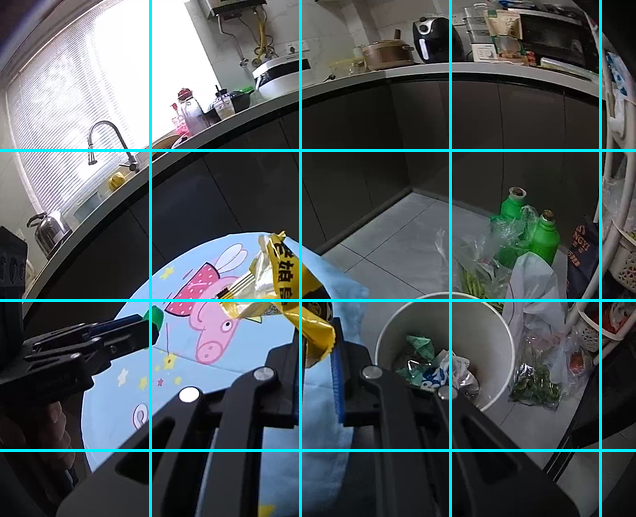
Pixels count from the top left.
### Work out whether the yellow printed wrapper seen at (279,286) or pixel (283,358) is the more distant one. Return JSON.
{"result": "yellow printed wrapper seen at (279,286)"}

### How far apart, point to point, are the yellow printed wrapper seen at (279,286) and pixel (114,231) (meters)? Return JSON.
{"result_m": 0.937}

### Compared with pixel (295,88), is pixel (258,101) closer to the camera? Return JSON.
{"result": false}

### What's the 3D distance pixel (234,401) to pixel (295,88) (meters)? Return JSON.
{"result_m": 1.247}

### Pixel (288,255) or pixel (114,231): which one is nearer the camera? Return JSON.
{"result": "pixel (288,255)"}

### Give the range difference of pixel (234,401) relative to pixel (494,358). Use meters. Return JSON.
{"result_m": -0.216}

